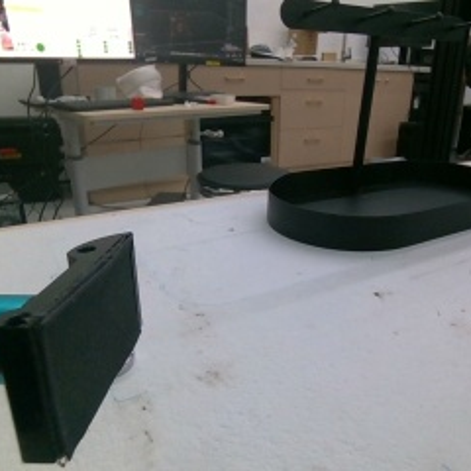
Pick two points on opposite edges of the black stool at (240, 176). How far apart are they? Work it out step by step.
Actual size ≈ 29.3 cm
Edges: (199, 182), (285, 171)
Size in the image = √((285 − 199)² + (182 − 171)²) = 87 px
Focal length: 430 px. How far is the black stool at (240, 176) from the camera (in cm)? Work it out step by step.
Depth = focal length × actual size / size in the image = 430 × 29.3 / 87 = 144.8 cm
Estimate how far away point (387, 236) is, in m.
0.341
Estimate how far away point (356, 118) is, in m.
3.270
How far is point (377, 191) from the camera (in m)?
0.514
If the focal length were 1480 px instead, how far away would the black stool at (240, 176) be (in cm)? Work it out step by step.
Depth = focal length × actual size / size in the image = 1480 × 29.3 / 87 = 498.4 cm
